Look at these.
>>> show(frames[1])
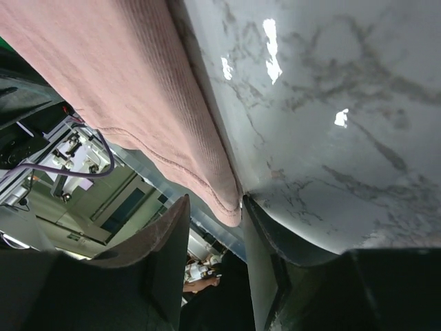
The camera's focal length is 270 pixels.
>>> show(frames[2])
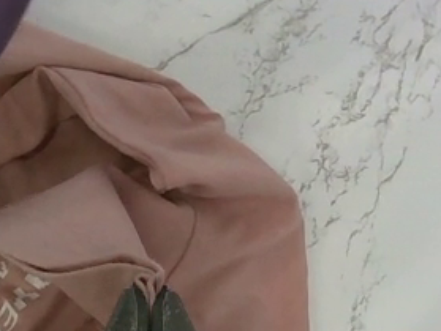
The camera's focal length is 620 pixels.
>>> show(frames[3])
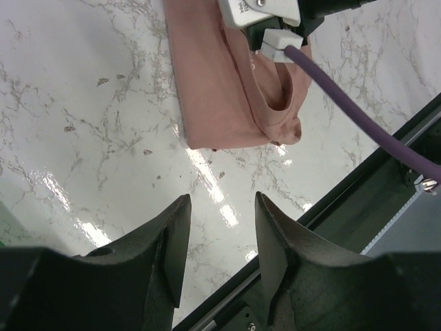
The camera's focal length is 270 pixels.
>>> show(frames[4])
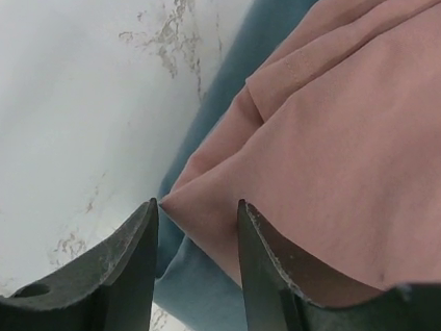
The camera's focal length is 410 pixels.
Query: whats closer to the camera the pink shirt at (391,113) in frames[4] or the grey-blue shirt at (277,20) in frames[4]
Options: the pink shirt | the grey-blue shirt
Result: the pink shirt
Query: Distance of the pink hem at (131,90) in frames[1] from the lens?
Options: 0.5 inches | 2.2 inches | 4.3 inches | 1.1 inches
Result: 4.3 inches
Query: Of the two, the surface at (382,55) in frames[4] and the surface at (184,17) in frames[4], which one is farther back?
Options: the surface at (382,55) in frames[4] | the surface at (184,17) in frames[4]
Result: the surface at (184,17) in frames[4]
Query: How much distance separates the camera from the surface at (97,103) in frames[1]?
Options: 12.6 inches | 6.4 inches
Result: 6.4 inches
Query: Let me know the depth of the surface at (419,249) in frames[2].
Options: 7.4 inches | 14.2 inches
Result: 14.2 inches
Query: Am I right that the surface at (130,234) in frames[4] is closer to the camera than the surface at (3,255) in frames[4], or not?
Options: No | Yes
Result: Yes
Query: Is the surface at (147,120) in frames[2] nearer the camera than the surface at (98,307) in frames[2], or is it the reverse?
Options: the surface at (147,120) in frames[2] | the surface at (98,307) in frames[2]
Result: the surface at (98,307) in frames[2]
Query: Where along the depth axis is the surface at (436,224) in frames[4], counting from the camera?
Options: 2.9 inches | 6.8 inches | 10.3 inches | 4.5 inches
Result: 6.8 inches
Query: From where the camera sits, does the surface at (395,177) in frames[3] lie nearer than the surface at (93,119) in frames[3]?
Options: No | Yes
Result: No
